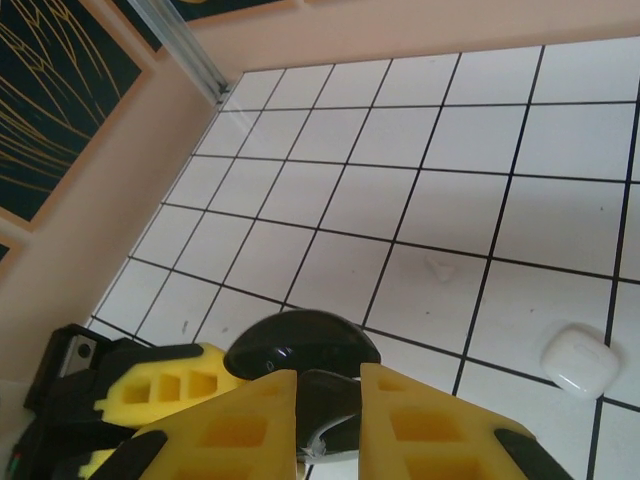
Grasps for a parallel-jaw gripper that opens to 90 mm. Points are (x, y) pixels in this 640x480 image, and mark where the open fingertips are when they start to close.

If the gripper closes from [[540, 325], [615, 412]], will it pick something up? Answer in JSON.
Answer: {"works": true}

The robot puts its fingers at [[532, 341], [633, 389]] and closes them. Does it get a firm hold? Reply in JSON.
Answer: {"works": true}

